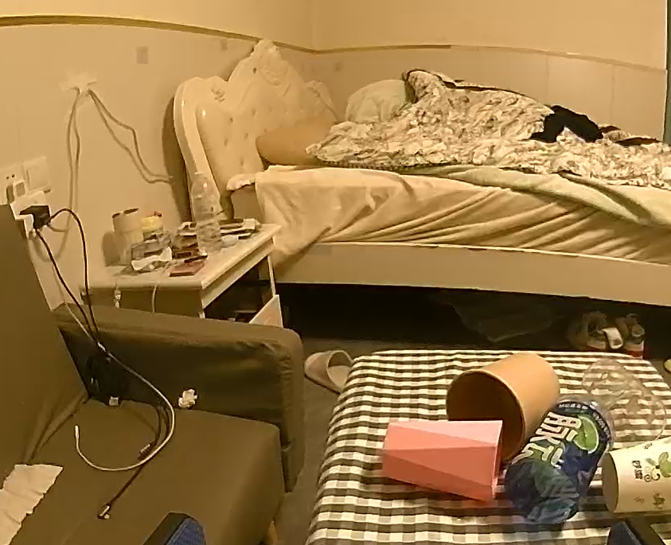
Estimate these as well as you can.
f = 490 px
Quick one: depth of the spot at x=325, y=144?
Around 1689 millimeters
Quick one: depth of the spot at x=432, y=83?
Around 1922 millimeters
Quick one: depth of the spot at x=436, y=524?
Around 342 millimeters
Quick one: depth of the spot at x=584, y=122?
Around 1898 millimeters
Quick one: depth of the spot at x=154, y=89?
Around 1425 millimeters
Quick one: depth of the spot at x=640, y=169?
Around 1310 millimeters
